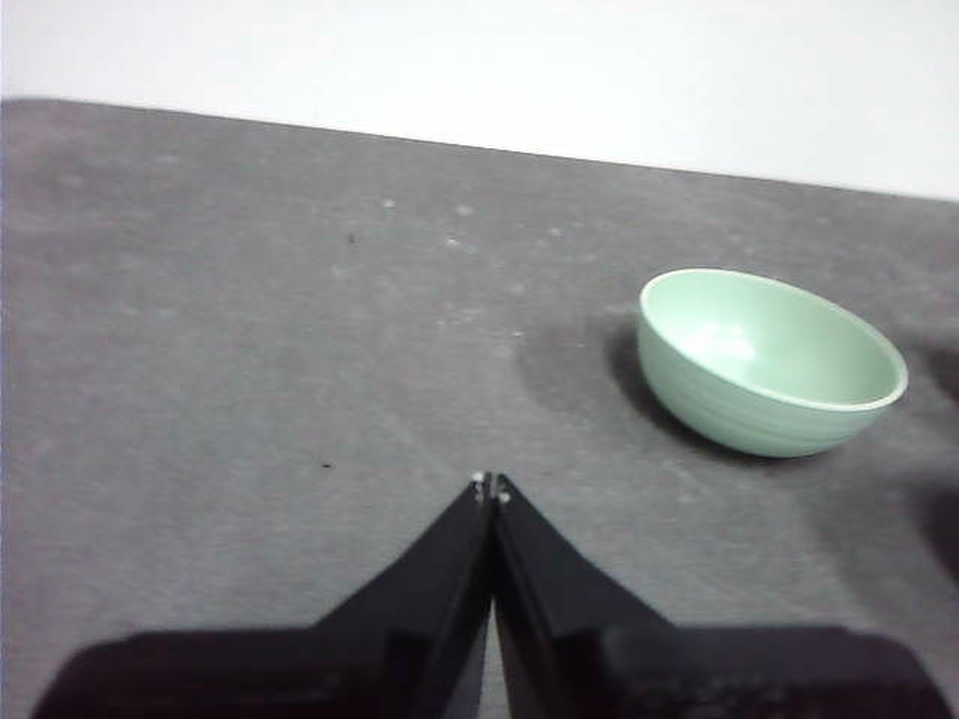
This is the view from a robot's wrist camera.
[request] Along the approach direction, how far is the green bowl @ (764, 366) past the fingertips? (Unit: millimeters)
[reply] ~271 mm
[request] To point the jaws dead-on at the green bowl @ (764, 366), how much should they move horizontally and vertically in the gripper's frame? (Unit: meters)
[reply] right by 0.166 m, then down by 0.076 m
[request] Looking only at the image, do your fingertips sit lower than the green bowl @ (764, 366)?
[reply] yes
